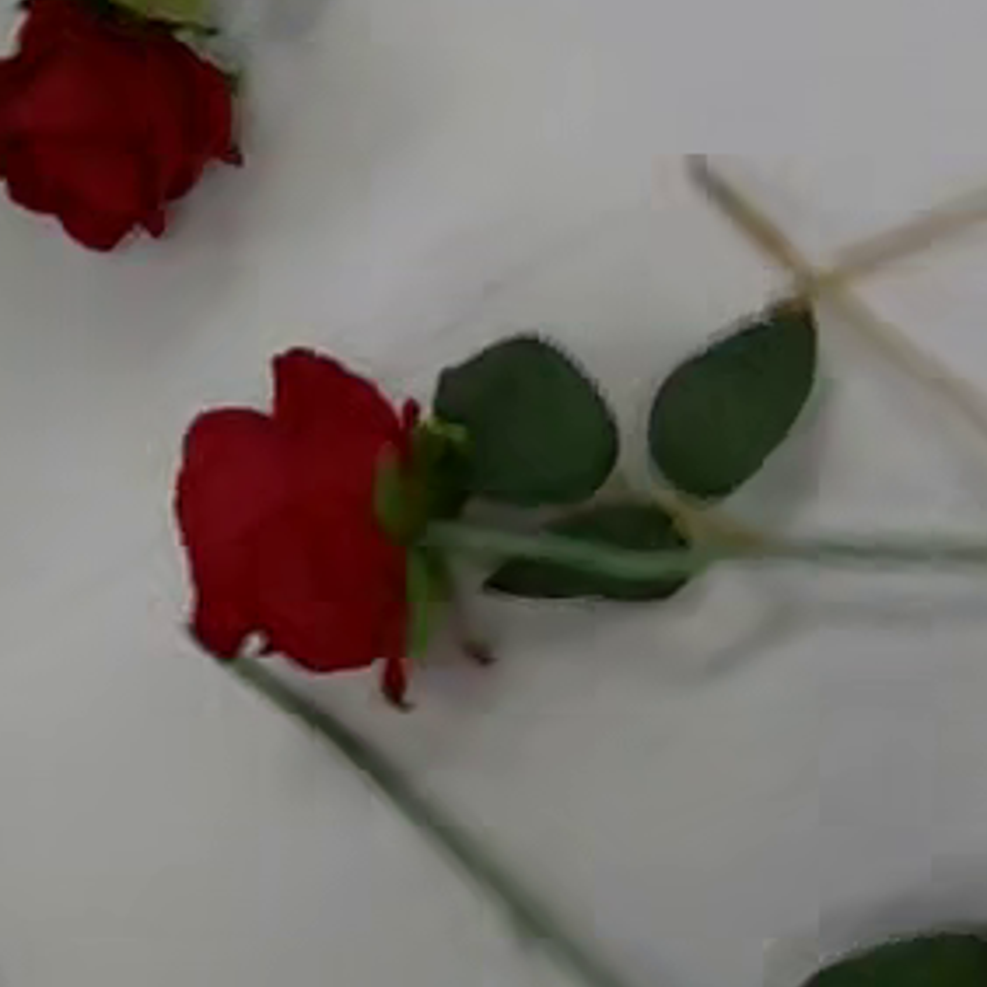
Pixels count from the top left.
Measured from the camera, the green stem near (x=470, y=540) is 13.5 inches away.
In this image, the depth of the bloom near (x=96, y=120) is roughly 16.3 inches.
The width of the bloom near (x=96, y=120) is 2.7 inches.
